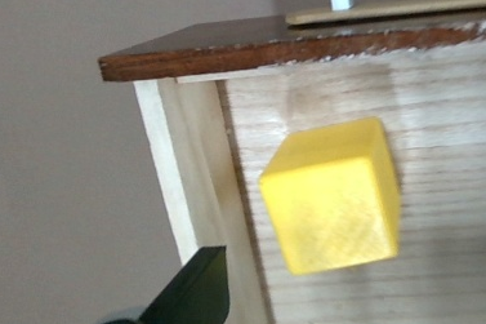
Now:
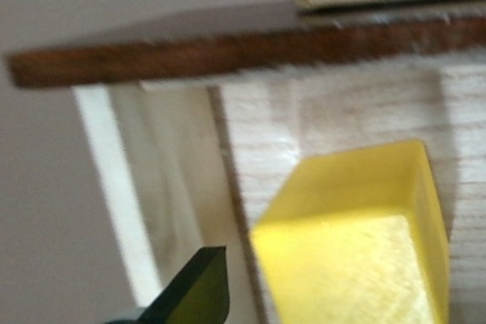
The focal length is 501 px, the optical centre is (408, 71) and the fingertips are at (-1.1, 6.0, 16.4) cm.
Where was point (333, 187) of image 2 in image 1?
[314, 150]
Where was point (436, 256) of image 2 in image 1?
[390, 197]
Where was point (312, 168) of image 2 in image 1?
[297, 140]
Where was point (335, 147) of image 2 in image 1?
[314, 125]
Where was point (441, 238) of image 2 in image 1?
[394, 189]
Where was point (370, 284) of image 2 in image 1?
[342, 213]
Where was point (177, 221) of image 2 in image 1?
[200, 178]
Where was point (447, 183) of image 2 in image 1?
[398, 149]
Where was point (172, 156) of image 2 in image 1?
[195, 131]
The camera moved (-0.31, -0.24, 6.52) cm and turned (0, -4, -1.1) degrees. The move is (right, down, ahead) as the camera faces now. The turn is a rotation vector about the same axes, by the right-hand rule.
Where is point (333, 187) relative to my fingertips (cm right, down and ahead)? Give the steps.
In image 1: (314, 150)
Lens distortion: small
With the camera's turn undone = (314, 150) rotated by (0, 4, 1.1) degrees = (348, 148)
Parallax in y = 148 - 187 = -39 px
Pixels from centre = 148 - 71 = 77 px
Depth = (focal length × move down - pixels from centre × move ahead) / parallax = (501 × (-0.24) - 77 × 6.52) / (-39) = (-120.24 - 502.04) / (-39) = -622.28 / (-39) = 16.0 cm
Right of the camera = (x - centre x) × depth / focal length = (333 - 408) × 16.0 / 501 = -2.4 cm
Down from the camera = (y - centre y) × depth / focal length = (187 - 71) × 16.0 / 501 = 3.7 cm
Offset = (right, down, depth) - fingertips = (-2.4, 3.7, 16.0) - (-1.1, 6.0, 16.4) = (-1.3, -2.3, -0.4) cm
If I closed now, would that point be between the fingertips? no
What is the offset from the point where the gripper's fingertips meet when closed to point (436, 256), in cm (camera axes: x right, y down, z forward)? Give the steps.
In image 1: (390, 197)
Lens distortion: small
With the camera's turn undone = (390, 197) rotated by (0, 4, 1.1) degrees = (423, 197)
Parallax in y = 197 - 256 = -59 px
Pixels from centre = 197 - 71 = 126 px
Depth = (focal length × move down - pixels from centre × move ahead) / parallax = (501 × (-0.24) - 126 × 6.52) / (-59) = (-120.24 - 821.52) / (-59) = -941.76 / (-59) = 16.0 cm
Right of the camera = (x - centre x) × depth / focal length = (436 - 408) × 16.0 / 501 = 0.9 cm
Down from the camera = (y - centre y) × depth / focal length = (256 - 71) × 16.0 / 501 = 5.9 cm
Offset = (right, down, depth) - fingertips = (0.9, 5.9, 16.0) - (-1.1, 6.0, 16.4) = (2.0, -0.1, -0.4) cm
If I closed now, would that point be between the fingertips? yes
